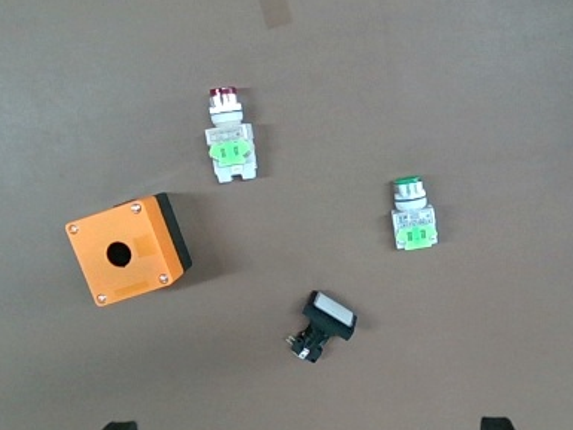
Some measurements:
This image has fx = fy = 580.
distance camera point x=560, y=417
approximately 54.5 centimetres
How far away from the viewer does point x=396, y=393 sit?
approximately 56.1 centimetres
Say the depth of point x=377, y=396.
approximately 56.4 centimetres
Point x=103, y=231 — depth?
approximately 50.1 centimetres
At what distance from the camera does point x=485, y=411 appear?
approximately 55.3 centimetres
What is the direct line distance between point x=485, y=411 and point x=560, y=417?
approximately 7.5 centimetres
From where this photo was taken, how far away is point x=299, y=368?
approximately 56.8 centimetres
